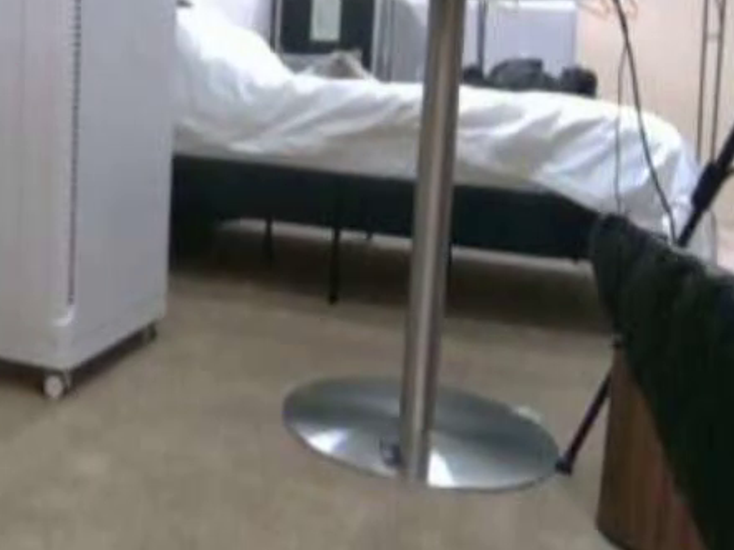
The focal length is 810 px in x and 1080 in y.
Query: Could you estimate how far the point at column 53, row 264 is from the camera, in m?
Result: 1.52 metres.
Query: How far does the camera sit from the point at column 9, row 32, in m?
Result: 1.47 metres.
Query: I want the one farther from the camera, the point at column 93, row 130 or the point at column 196, row 24.
Result: The point at column 196, row 24.
Query: Between the point at column 91, row 42 and the point at column 123, row 471, what's closest to the camera?
Result: The point at column 123, row 471.
Query: Determine the distance from the point at column 221, row 423 to the point at column 123, row 471. Measure in m.
Result: 0.29 metres.
Query: Taking depth into account, what's the distance between the point at column 9, row 32 and the point at column 196, row 24, in m?
Result: 1.31 metres.
Query: What depth does the camera see the point at column 221, row 423 at, in m?
Result: 1.58 metres.
Query: Distance of the point at column 53, row 264 relative to the point at column 91, row 42, in m?
Result: 0.34 metres.
